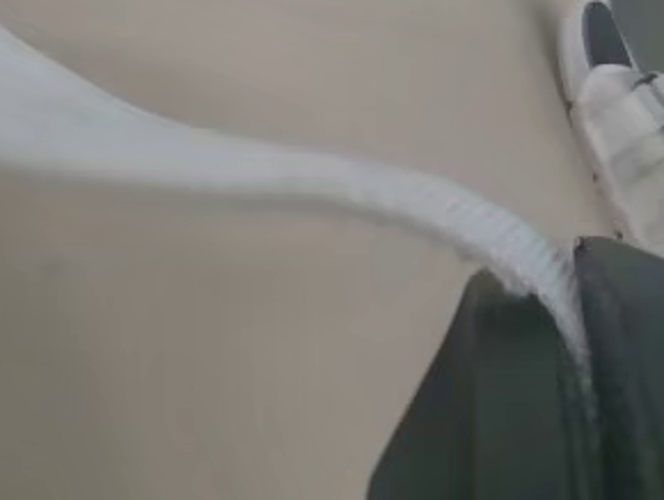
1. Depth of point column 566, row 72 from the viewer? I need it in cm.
It's roughly 48.1 cm from the lens.
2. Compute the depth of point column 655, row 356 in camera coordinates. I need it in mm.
About 65 mm from the camera.
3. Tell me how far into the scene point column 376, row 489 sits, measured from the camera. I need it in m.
Roughly 0.065 m from the viewpoint.
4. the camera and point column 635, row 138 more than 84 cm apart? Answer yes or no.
No
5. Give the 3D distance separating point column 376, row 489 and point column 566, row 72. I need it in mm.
Roughly 449 mm.
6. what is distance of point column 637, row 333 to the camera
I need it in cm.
Maybe 6.7 cm.
